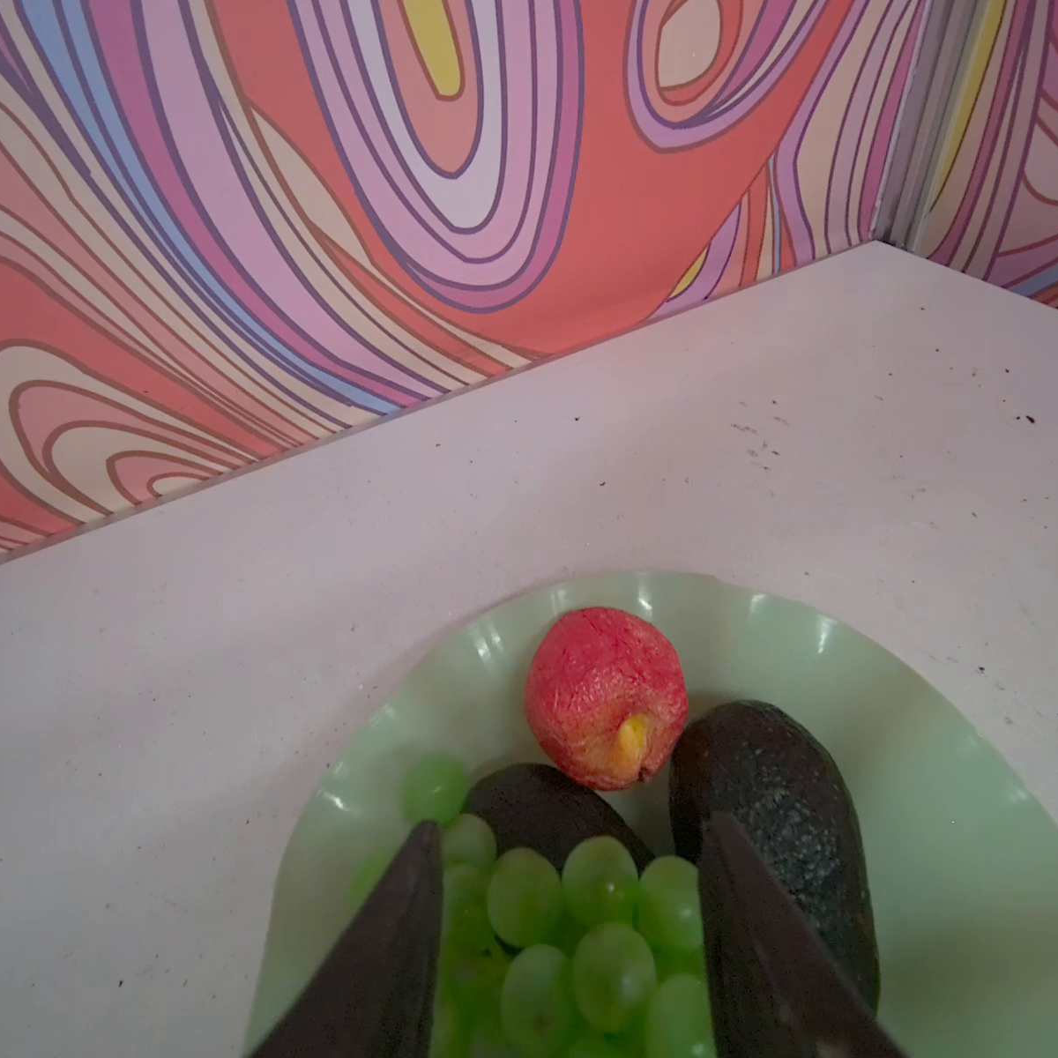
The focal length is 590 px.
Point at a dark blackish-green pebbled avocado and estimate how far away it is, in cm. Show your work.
Location: (540, 813)
Opposite edges: (469, 793), (644, 843)
Apparent span = sqrt((644 - 469)^2 + (843 - 793)^2) = 182 px
Real span ≈ 6.0 cm
Depth = focal length * real span / apparent span = 590 * 6.0 / 182 = 19.5 cm
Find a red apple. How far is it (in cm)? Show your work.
Location: (605, 681)
Opposite edges: (532, 662), (679, 735)
Apparent span = sqrt((679 - 532)^2 + (735 - 662)^2) = 164 px
Real span ≈ 5.4 cm
Depth = focal length * real span / apparent span = 590 * 5.4 / 164 = 19.4 cm
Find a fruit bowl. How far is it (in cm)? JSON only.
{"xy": [994, 949], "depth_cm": 16.9}
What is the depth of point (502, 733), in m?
0.228
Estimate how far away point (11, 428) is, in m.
0.373
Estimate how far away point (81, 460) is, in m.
0.400
